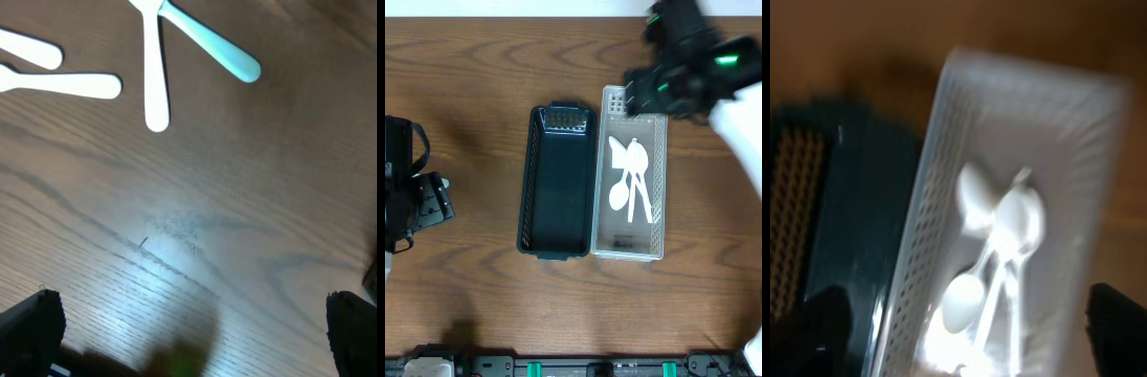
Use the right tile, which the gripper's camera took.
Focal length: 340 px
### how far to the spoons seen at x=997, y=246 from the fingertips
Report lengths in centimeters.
Approximately 24.3 centimeters.

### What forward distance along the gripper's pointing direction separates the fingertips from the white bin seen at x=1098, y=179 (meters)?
Roughly 0.223 meters ahead of the tips.

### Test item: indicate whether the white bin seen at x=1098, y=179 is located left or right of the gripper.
Right for the white bin seen at x=1098, y=179.

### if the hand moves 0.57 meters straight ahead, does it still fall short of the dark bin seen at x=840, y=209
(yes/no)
No

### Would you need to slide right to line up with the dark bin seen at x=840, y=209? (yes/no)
No

